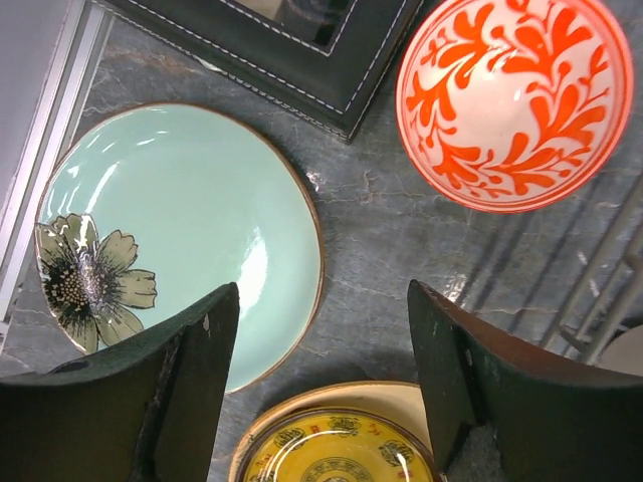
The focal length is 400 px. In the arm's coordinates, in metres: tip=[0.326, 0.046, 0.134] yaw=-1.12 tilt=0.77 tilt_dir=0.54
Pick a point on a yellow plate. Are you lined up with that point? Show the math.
Yellow plate: pixel (317, 444)
Where the gripper would land if it went straight down: (339, 248)
Gap right in the image ≈ -0.014 m
Gap up in the image ≈ -0.140 m
Image right, in the arm's axes = (cos(yaw), sin(yaw)) = (cos(-1.12), sin(-1.12)) = (0.436, -0.900)
Image up, in the arm's axes = (-sin(yaw), cos(yaw)) = (0.900, 0.436)
Move = gap right × image right + gap up × image up = -0.014 × (0.436, -0.900) + (-0.140) × (0.900, 0.436) = (-0.132, -0.048) m
Goal = tip + move = (0.326, 0.046) + (-0.132, -0.048) = (0.194, -0.002) m
Length of the move = √((-0.132)² + (-0.048)²) = 0.140 m
Lined up (within 0.02 m)? 0.140 ≥ 0.02, so no
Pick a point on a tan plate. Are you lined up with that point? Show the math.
Tan plate: pixel (396, 401)
Where the gripper would land if it went straight down: (339, 248)
Gap right in the image ≈ 0.039 m
Gap up in the image ≈ -0.100 m
Image right, in the arm's axes = (cos(yaw), sin(yaw)) = (cos(-1.12), sin(-1.12)) = (0.436, -0.900)
Image up, in the arm's axes = (-sin(yaw), cos(yaw)) = (0.900, 0.436)
Move = gap right × image right + gap up × image up = 0.039 × (0.436, -0.900) + (-0.100) × (0.900, 0.436) = (-0.073, -0.079) m
Goal = tip + move = (0.326, 0.046) + (-0.073, -0.079) = (0.253, -0.033) m
Length of the move = √((-0.073)² + (-0.079)²) = 0.108 m
Lined up (within 0.02 m)? 0.108 ≥ 0.02, so no
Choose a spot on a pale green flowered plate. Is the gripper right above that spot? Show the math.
Pale green flowered plate: pixel (173, 203)
Where the gripper would land if it went straight down: (339, 248)
Gap right in the image ≈ -0.113 m
Gap up in the image ≈ 0.031 m
Image right, in the arm's axes = (cos(yaw), sin(yaw)) = (cos(-1.12), sin(-1.12)) = (0.436, -0.900)
Image up, in the arm's axes = (-sin(yaw), cos(yaw)) = (0.900, 0.436)
Move = gap right × image right + gap up × image up = -0.113 × (0.436, -0.900) + 0.031 × (0.900, 0.436) = (-0.021, 0.115) m
Goal = tip + move = (0.326, 0.046) + (-0.021, 0.115) = (0.305, 0.161) m
Length of the move = √((-0.021)² + 0.115²) = 0.117 m
Lined up (within 0.02 m)? 0.117 ≥ 0.02, so no
